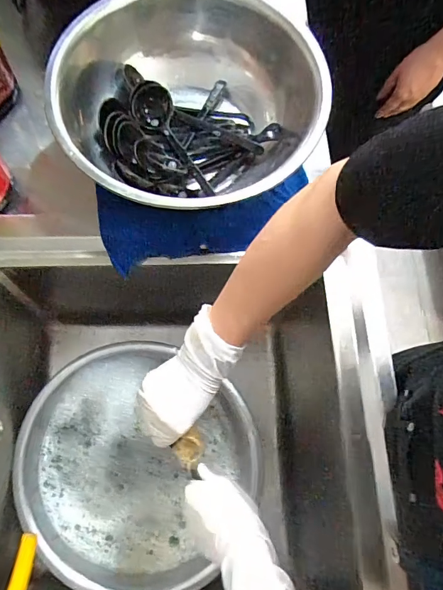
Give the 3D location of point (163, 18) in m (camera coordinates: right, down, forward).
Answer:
(-0.090, -0.401, 0.612)

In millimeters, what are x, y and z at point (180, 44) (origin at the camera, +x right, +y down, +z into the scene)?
(-68, -376, 636)

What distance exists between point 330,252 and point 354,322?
267mm

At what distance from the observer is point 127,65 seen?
625 mm

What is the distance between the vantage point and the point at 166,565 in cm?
59.0

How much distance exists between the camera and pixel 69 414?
645 millimetres

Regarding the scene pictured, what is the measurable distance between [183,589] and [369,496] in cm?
29.4

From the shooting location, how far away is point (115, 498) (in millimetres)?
617

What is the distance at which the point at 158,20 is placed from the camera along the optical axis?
0.613 m

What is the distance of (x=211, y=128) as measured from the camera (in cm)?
62.8

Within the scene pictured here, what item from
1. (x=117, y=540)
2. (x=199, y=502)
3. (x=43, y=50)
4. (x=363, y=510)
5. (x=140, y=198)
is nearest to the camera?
(x=199, y=502)

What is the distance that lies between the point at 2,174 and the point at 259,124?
15.37 inches

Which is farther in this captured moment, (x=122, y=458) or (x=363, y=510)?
(x=122, y=458)

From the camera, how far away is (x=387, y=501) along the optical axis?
470 mm

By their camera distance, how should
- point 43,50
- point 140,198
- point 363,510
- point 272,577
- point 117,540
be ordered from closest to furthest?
point 272,577, point 140,198, point 363,510, point 117,540, point 43,50

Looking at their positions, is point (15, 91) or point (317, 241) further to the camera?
point (15, 91)

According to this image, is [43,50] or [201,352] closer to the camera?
[201,352]

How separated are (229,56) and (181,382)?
0.476 m

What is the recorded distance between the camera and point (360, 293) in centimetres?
61.4

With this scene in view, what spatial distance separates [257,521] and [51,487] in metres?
0.409

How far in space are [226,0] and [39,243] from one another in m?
0.428

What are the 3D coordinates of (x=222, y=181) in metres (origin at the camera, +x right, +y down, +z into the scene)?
(-0.005, -0.165, 0.620)

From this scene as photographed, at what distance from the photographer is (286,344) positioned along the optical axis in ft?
2.605
